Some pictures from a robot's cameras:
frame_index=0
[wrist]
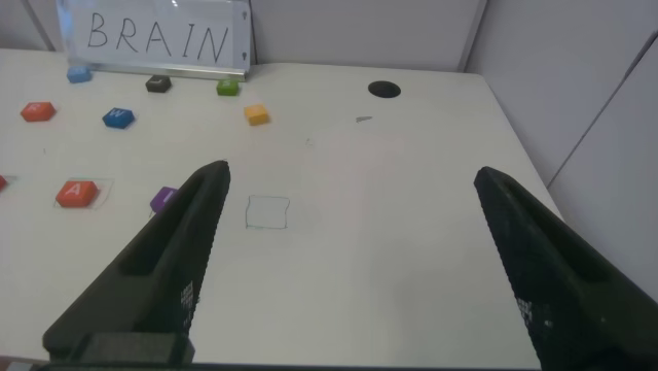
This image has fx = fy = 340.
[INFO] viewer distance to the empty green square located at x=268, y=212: 39.8 centimetres.
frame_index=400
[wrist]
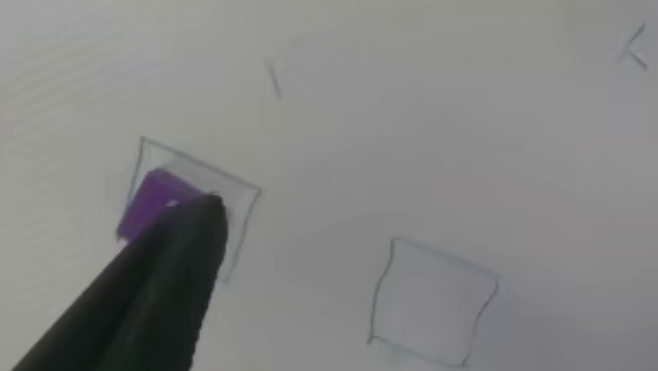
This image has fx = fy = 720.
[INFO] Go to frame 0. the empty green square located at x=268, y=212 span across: 4.8 centimetres.
